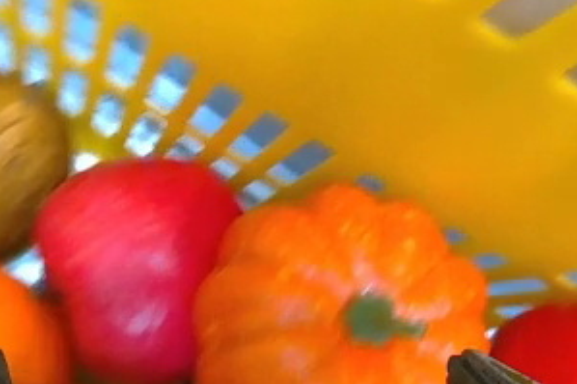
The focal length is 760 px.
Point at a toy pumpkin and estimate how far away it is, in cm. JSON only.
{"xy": [340, 332], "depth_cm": 18.5}
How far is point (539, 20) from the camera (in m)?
0.126
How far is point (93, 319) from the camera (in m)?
0.228
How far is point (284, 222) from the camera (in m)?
0.195
